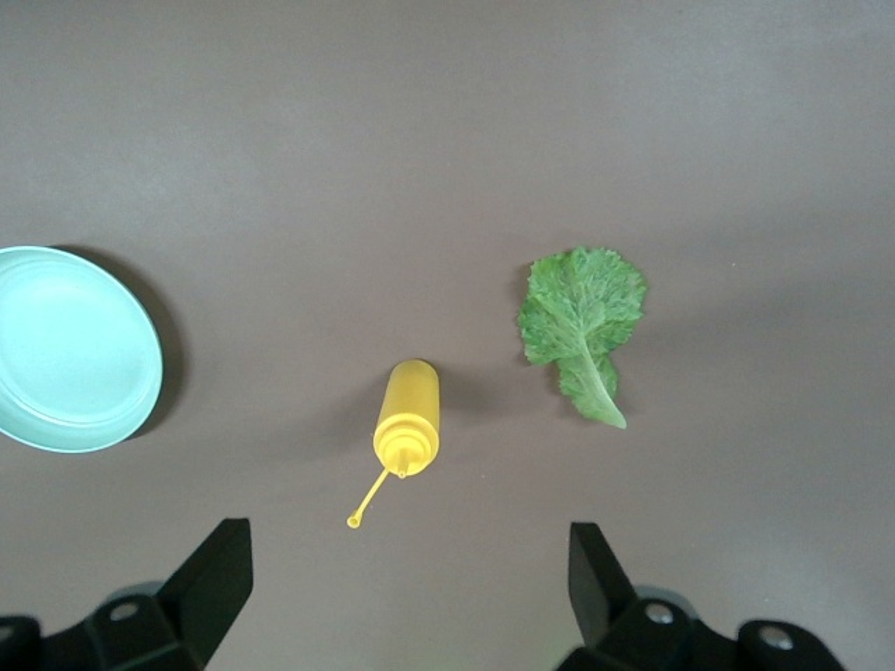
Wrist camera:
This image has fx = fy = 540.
Prompt: The green lettuce leaf remains still. In the picture, must the yellow squeeze bottle travel down or up to get to it?
Response: up

Prompt: State whether the yellow squeeze bottle lies to the right or left of the green lettuce leaf as seen in the image.
Response: left

